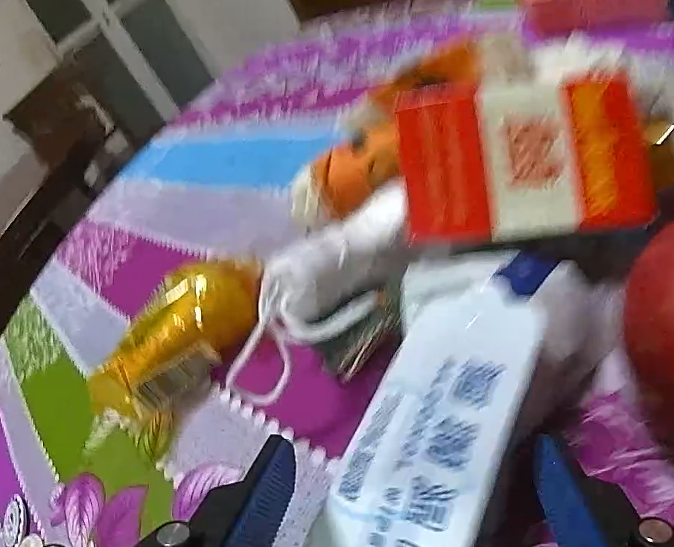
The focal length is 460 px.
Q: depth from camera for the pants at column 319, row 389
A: no pants visible
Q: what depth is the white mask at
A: 6 inches
